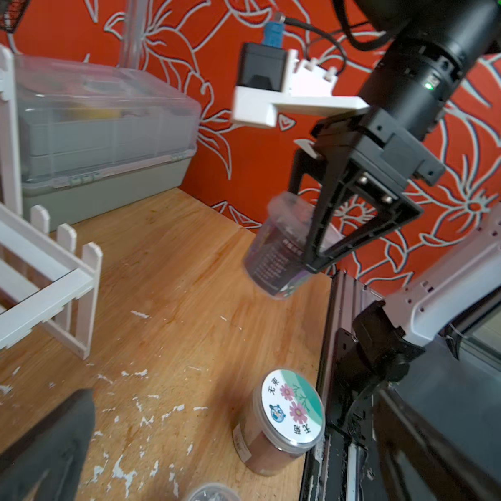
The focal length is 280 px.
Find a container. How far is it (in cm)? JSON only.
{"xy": [279, 426], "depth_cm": 29.4}
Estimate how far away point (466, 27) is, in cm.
18.3
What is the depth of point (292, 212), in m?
0.238
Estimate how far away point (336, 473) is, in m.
0.366
